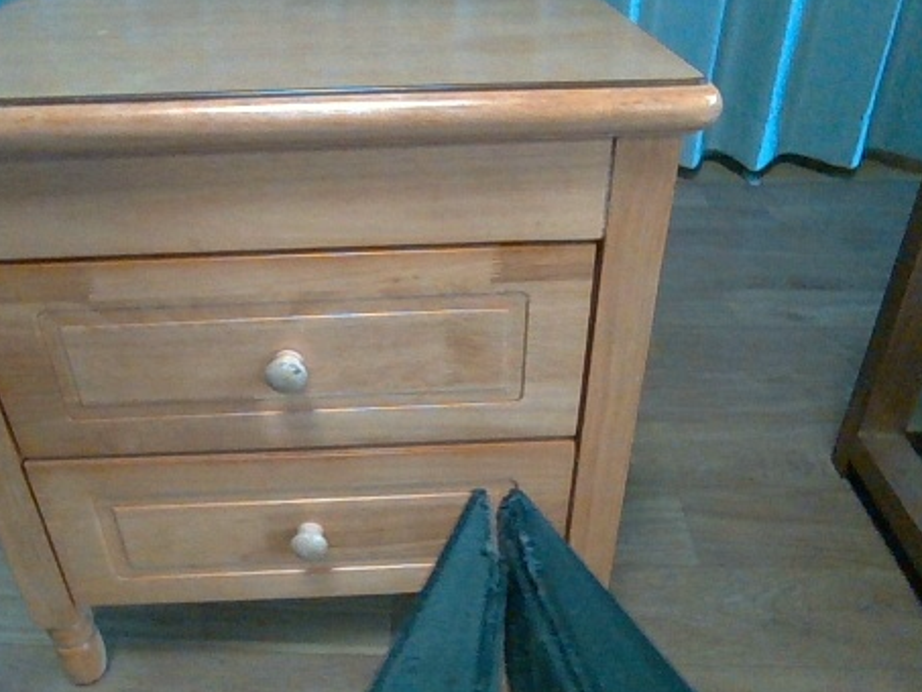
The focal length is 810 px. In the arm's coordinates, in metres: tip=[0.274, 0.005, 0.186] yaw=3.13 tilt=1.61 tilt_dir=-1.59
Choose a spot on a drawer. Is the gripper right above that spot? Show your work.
Drawer: at (285, 349)
Spot straight below the gripper: below the image
Offset right in the image ≈ -0.091 m
Offset up in the image ≈ 0.352 m
Image right, in the arm's axes = (cos(yaw), sin(yaw)) = (cos(3.13), sin(3.13)) = (-1.000, 0.012)
Image up, in the arm's axes = (-sin(yaw), cos(yaw)) = (-0.012, -1.000)
Move = offset right * image right + offset up * image up = -0.091 * (-1.000, 0.012) + 0.352 * (-0.012, -1.000) = (0.087, -0.353) m
Target = tip + move = (0.274, 0.005) + (0.087, -0.353) = (0.361, -0.348) m
Distance to move = sqrt(0.087^2 + (-0.353)^2) = 0.364 m
Lined up (within 0.02 m)? 0.364 >= 0.02, so no
